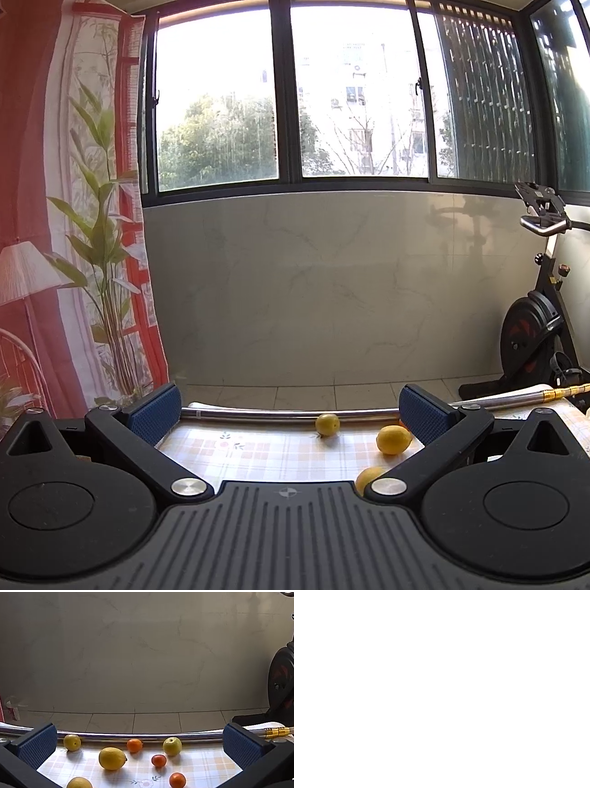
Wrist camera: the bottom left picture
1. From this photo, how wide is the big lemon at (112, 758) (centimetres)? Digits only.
6.5
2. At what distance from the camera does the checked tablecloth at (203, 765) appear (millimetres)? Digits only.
570
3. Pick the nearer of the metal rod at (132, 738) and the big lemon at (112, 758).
big lemon
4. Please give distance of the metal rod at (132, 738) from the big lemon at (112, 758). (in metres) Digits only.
0.123
